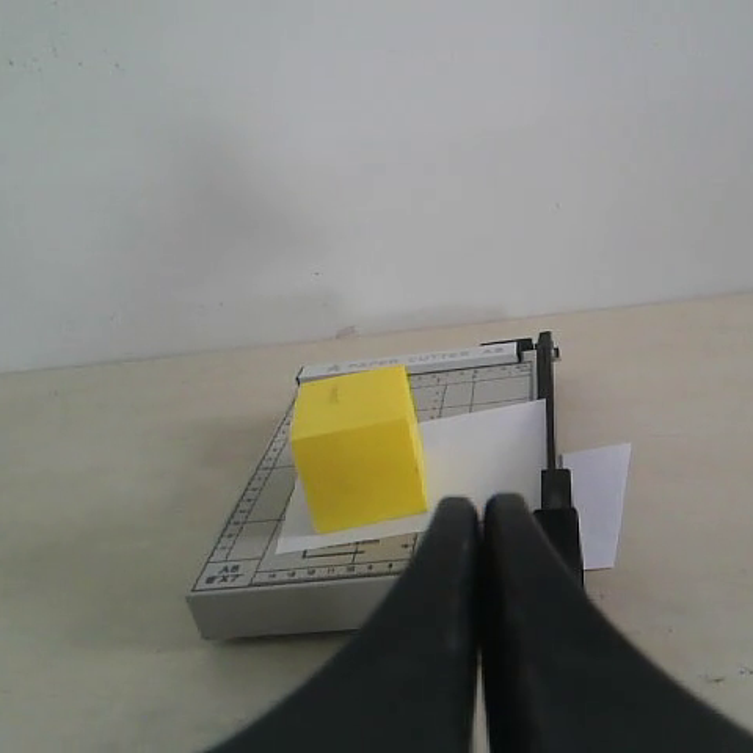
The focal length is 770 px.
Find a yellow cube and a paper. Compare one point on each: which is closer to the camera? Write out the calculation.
Yellow cube: at (355, 435), depth ≈ 38.2 cm
Paper: at (600, 471), depth ≈ 47.3 cm
Depths: 38.2 < 47.3
Answer: yellow cube
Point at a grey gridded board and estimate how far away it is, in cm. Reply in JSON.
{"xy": [251, 589], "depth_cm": 37.7}
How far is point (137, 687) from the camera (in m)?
0.381
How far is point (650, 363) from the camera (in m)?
0.583
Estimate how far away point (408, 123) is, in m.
0.621
